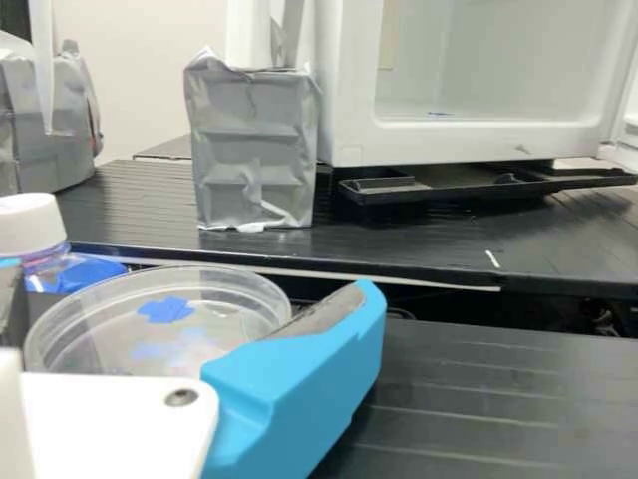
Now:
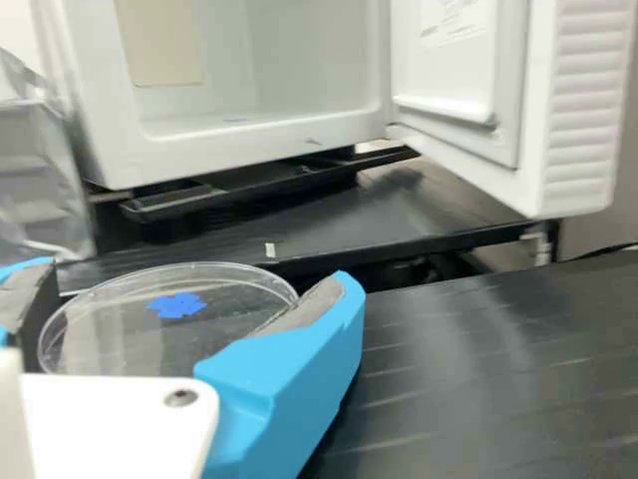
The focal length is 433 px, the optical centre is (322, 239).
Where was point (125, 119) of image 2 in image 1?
[362, 101]
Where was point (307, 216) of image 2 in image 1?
[515, 228]
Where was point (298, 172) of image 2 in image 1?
[505, 179]
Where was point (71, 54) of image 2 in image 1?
[335, 32]
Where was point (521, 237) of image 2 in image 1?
out of view
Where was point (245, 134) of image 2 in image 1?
[460, 131]
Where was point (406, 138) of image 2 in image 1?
[627, 161]
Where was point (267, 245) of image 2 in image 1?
[487, 253]
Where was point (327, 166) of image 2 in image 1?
[531, 177]
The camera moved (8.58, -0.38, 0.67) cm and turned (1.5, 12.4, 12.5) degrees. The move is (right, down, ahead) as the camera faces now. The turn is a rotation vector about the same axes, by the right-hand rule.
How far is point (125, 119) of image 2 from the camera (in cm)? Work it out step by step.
Match in image 1: (362, 101)
Lens distortion: small
Corrected for the turn = (362, 101) rotated by (-1.5, -12.4, -12.5) degrees = (239, 117)
Shift in x = 239 - 125 = 114 px
Pixels from centre = 239 - 322 = -83 px
Depth = (focal length · move right - pixels from centre · move ahead) / shift = (433 · 8.58 - (-83) · 0.67) / 114 = (3715.14 - (-55.61)) / 114 = 3770.75 / 114 = 33.1 cm
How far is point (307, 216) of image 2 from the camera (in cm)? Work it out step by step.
Match in image 1: (515, 228)
Lens distortion: small
Corrected for the turn = (515, 228) rotated by (-1.5, -12.4, -12.5) degrees = (406, 211)
Shift in x = 406 - 307 = 99 px
Pixels from centre = 406 - 322 = 84 px
Depth = (focal length · move right - pixels from centre · move ahead) / shift = (433 · 8.58 - 84 · 0.67) / 99 = (3715.14 - 56.28) / 99 = 3658.86 / 99 = 37.0 cm
